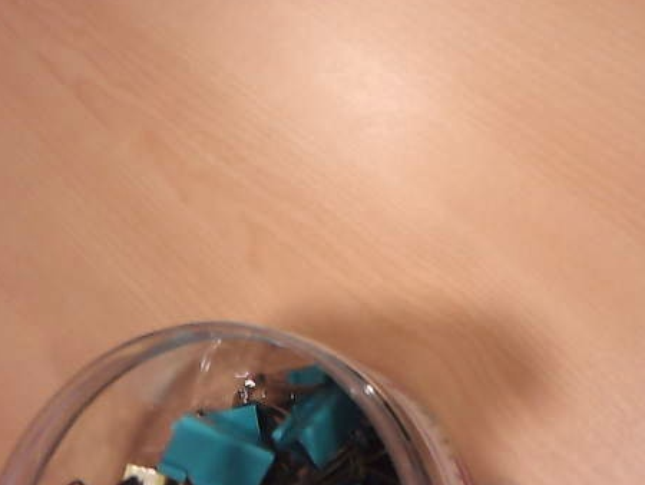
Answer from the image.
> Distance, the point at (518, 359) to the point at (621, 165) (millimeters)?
approx 66 mm
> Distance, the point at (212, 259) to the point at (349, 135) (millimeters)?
approx 63 mm
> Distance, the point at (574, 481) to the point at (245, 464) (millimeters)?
approx 85 mm
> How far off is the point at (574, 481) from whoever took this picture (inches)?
Depth: 6.6 in.
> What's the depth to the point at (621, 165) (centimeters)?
The point at (621, 165) sits about 18.9 cm away.
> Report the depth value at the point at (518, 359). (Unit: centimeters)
It's about 18.2 cm away.
